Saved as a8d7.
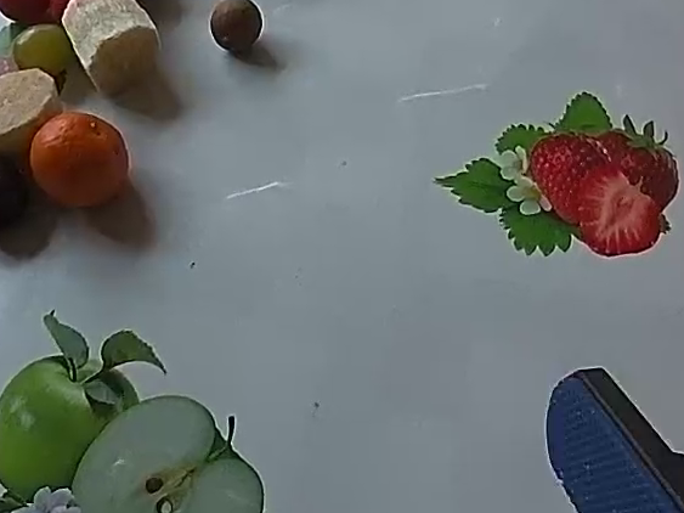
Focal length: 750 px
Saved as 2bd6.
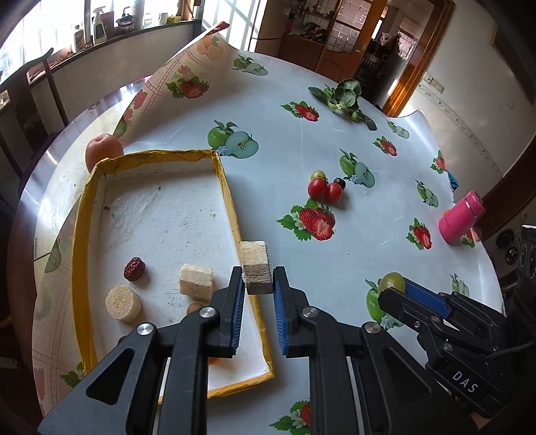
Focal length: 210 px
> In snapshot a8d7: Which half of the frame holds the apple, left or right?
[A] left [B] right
[A]
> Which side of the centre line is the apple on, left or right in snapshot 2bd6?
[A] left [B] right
[A]
